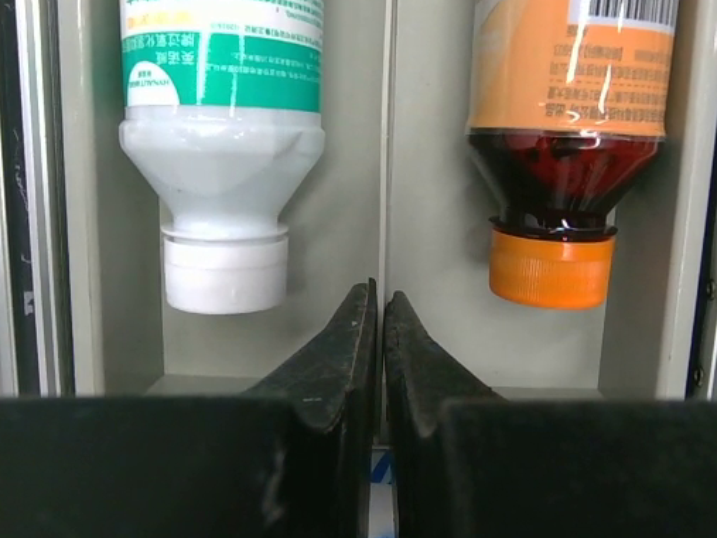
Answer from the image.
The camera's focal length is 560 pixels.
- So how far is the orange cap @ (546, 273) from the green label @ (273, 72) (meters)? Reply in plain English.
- Straight-line distance, the orange cap @ (546, 273) to the green label @ (273, 72): 0.074 meters.
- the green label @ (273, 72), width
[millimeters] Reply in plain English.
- The physical width of the green label @ (273, 72) comes out to 14 millimeters.
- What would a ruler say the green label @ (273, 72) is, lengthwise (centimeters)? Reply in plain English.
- The true length of the green label @ (273, 72), not its pixel size, is 4.2 centimeters.
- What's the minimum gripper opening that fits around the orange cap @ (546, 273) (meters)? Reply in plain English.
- The width of the orange cap @ (546, 273) is 0.015 meters.
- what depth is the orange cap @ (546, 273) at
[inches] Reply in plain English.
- From the lens, the orange cap @ (546, 273) is about 4.9 inches away.
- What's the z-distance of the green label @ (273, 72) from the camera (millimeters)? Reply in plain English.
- In camera coordinates, the green label @ (273, 72) has a depth of 117 millimeters.
